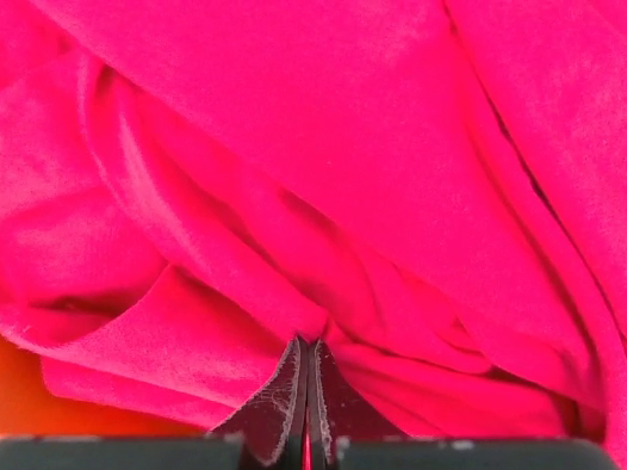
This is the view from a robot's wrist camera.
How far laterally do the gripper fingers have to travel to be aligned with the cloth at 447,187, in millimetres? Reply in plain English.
The lateral shift required before the jaws line up with the cloth at 447,187 is 40 millimetres right.
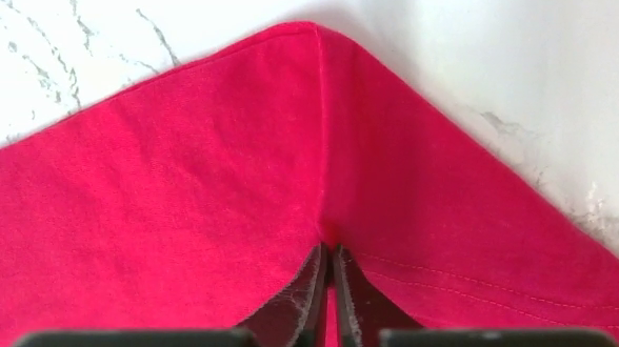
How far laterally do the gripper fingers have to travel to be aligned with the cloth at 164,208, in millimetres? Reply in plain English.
The lateral shift required before the jaws line up with the cloth at 164,208 is 62 millimetres left.
